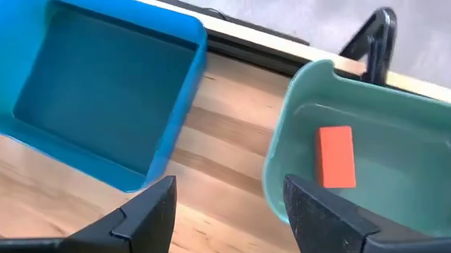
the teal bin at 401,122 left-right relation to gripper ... Right
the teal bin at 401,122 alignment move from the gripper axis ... 201mm to the right, then 22mm down
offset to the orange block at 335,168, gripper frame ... 115mm to the right, then 58mm down, then 131mm forward
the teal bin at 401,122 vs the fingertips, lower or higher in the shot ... Higher
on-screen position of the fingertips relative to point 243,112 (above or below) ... Below
